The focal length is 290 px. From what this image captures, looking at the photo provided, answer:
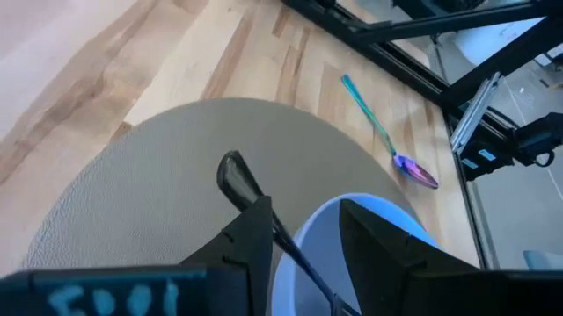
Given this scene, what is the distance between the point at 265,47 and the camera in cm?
38.0

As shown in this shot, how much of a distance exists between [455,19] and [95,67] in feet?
1.723

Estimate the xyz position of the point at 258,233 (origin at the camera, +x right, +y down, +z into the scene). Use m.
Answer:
(-0.007, 0.019, 0.075)

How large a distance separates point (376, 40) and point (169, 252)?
0.472 metres

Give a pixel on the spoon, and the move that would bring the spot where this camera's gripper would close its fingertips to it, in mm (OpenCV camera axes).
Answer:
[386,140], offset (142, -49, 311)

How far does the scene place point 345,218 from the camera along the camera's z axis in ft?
0.316

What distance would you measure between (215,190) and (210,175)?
0.014 meters

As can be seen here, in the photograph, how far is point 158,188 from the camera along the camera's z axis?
22.2cm

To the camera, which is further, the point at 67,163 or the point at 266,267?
the point at 67,163

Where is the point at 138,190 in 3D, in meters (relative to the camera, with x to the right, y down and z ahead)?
(-0.110, 0.023, 0.213)

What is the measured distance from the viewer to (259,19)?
40.4cm

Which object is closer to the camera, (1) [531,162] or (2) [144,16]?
(2) [144,16]

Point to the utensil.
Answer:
[236, 179]

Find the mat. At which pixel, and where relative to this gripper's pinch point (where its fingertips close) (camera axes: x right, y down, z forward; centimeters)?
(141, 202), offset (-11.6, 1.2, 10.1)

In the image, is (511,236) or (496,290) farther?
(511,236)

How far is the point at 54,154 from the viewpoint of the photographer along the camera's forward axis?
19.9cm

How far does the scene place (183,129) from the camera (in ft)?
0.848

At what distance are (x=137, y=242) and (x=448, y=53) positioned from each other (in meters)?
4.127

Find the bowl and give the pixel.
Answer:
(307, 254)

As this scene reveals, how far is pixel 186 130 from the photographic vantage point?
26.0 centimetres

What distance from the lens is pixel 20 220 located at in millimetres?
172
